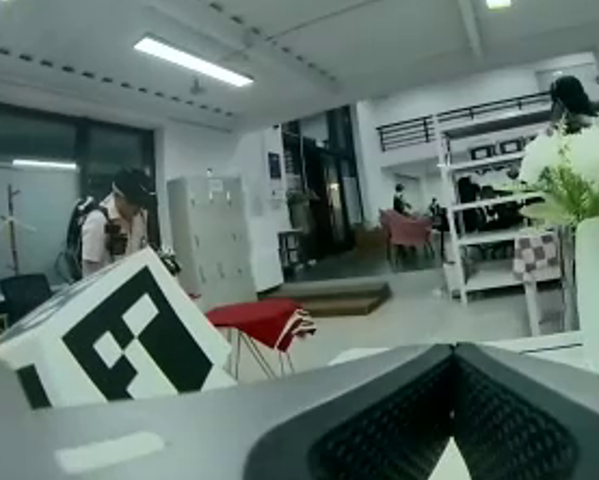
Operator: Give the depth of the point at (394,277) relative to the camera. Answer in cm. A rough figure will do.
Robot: That's 405 cm.
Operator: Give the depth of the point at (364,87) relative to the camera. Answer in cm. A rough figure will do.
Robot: That's 365 cm.
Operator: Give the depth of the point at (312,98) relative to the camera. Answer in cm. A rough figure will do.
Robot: That's 402 cm.
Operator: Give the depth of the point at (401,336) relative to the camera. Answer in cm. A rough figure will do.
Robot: That's 260 cm.
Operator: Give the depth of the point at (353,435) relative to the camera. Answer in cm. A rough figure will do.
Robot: That's 7 cm.
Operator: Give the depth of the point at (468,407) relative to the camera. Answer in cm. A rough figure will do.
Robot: That's 9 cm.
